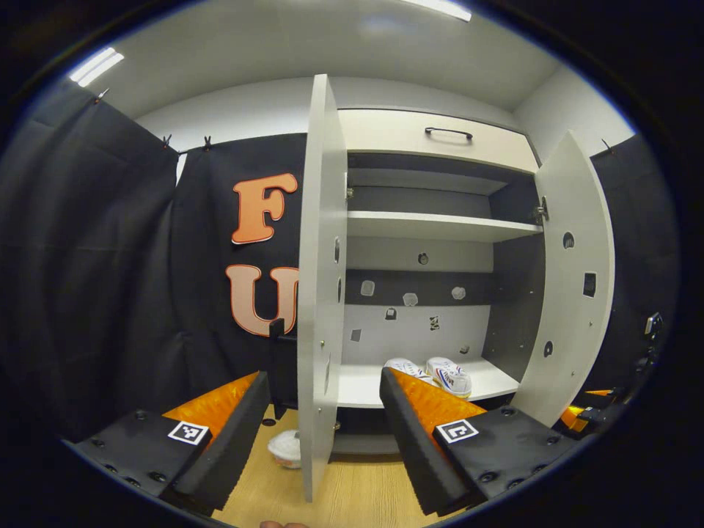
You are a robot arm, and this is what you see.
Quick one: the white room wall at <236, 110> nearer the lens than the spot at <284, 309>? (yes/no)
No.
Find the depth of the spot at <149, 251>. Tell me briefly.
It's 0.579 meters away.
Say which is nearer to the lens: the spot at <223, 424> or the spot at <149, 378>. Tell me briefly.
Going with the spot at <223, 424>.
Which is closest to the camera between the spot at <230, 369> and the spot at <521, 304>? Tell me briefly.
The spot at <521, 304> is in front.
